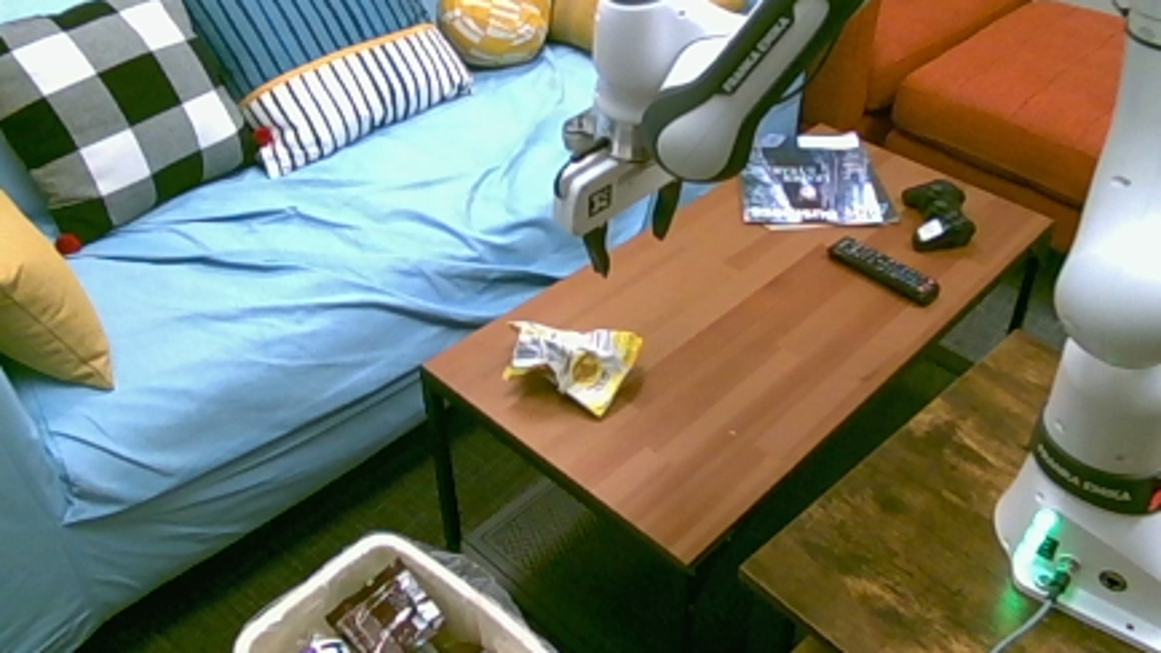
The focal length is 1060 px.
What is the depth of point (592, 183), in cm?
104.5
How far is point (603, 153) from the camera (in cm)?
105.6
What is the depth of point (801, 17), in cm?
81.5
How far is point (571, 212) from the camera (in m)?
1.056
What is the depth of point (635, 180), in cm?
109.6
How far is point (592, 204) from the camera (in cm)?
106.6
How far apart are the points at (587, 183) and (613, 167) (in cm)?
3.5
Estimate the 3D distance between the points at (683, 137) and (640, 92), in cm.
11.5
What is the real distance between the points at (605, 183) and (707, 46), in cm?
19.0
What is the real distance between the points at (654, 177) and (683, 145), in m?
0.219
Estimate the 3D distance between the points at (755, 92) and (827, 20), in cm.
8.5
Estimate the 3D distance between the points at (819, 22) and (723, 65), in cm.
8.6
